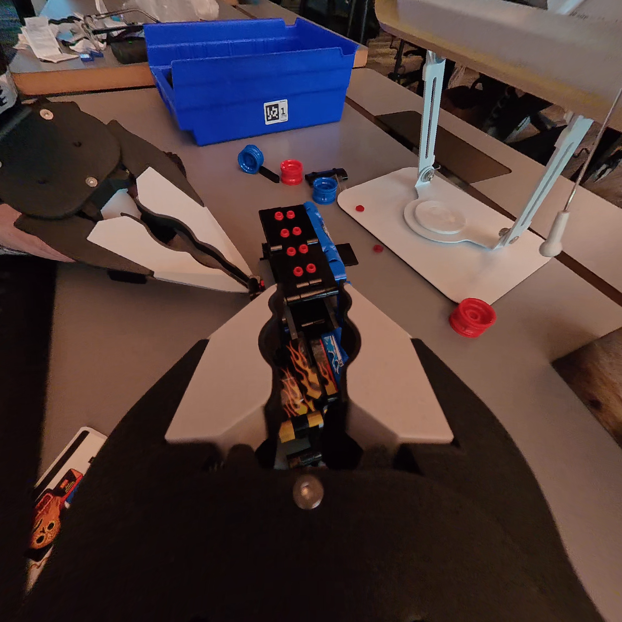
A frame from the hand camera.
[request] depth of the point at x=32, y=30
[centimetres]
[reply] The point at x=32, y=30 sits about 48.8cm away.
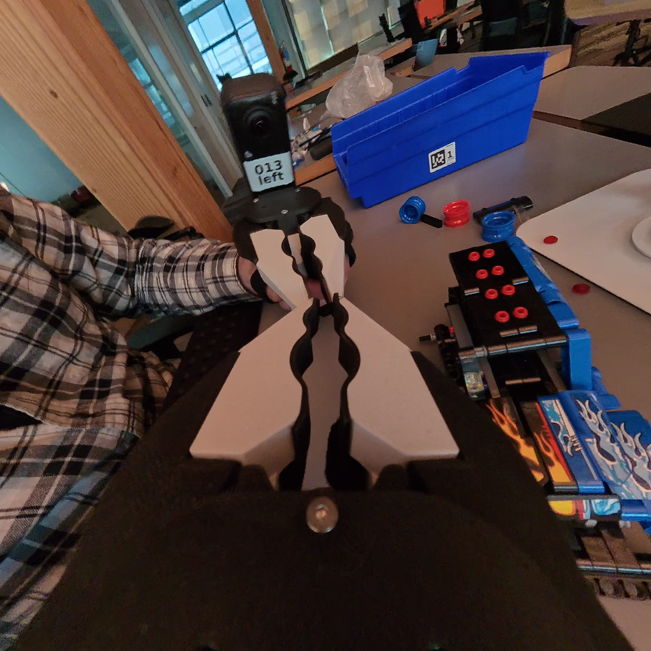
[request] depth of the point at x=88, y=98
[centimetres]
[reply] The point at x=88, y=98 sits about 50.3cm away.
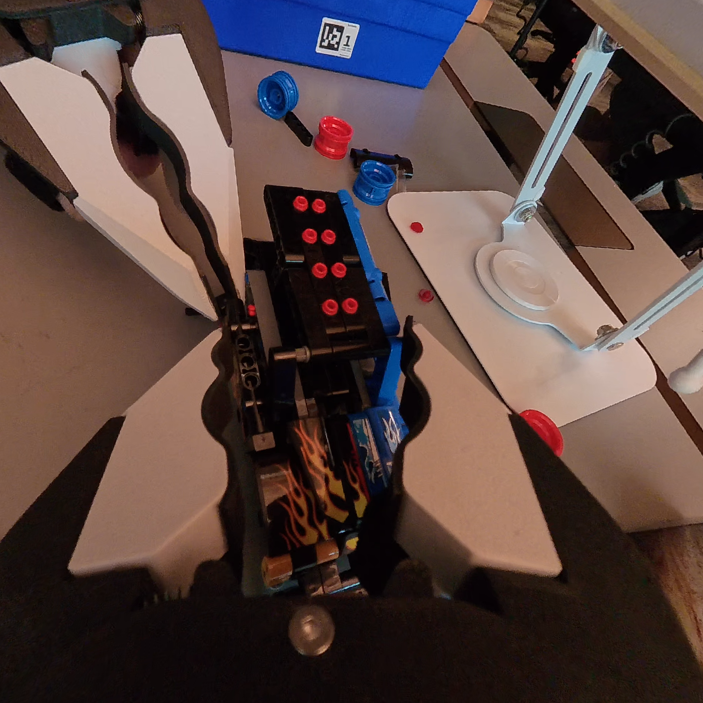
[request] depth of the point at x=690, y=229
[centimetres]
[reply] The point at x=690, y=229 sits about 169.8cm away.
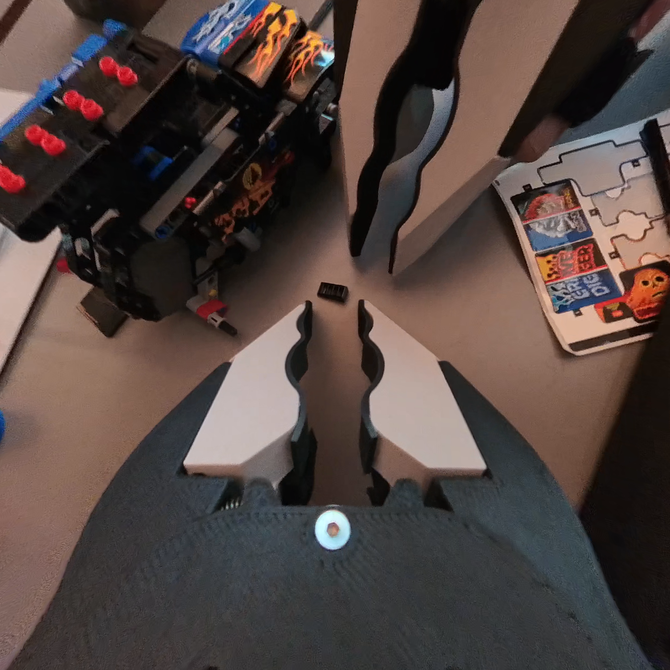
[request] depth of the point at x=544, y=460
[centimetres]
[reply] The point at x=544, y=460 sits about 13.0cm away.
